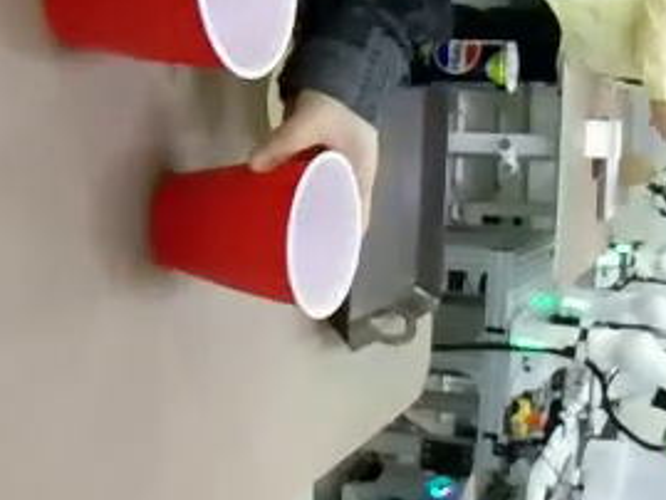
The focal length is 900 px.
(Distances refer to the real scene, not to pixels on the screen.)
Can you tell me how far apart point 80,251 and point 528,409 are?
2.233 m

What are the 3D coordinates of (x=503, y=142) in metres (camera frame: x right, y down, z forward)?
(0.488, -0.305, 2.517)

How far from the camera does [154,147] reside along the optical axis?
54.1cm

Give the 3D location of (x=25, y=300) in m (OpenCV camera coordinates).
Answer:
(-0.158, 0.027, 0.446)

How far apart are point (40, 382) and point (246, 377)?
9.35 inches

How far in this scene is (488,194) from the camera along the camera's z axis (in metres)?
3.295

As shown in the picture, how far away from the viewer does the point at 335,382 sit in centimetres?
84.2

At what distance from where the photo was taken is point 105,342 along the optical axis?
1.680ft

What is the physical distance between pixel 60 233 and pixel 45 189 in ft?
0.090

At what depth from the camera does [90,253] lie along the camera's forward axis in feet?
1.616

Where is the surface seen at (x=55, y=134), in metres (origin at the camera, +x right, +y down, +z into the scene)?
(-0.146, -0.061, 0.457)

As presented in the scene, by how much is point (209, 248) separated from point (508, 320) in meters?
2.137

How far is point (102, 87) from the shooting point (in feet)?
1.607

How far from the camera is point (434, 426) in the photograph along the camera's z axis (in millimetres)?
2769

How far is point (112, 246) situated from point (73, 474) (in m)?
0.134

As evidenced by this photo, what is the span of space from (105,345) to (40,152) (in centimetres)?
12.6

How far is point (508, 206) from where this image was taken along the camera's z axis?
10.661 feet

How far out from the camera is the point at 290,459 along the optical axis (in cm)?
76.2
